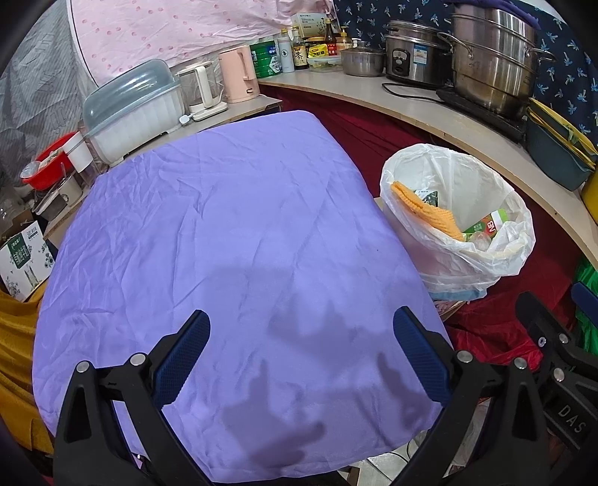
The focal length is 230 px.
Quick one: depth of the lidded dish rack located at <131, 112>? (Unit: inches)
20.6 inches.

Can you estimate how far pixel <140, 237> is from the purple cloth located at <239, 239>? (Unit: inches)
That's roughly 7.0 inches.

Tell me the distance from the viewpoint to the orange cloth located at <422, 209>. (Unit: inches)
8.7 inches from the camera.

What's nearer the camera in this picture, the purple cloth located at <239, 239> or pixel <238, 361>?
Pixel <238, 361> is nearer the lens.

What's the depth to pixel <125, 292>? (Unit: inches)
It's about 9.4 inches away.

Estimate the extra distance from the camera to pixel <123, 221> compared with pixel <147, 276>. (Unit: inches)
It's 3.1 inches farther away.

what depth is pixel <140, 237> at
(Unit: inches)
The camera is 11.8 inches from pixel <140, 237>.

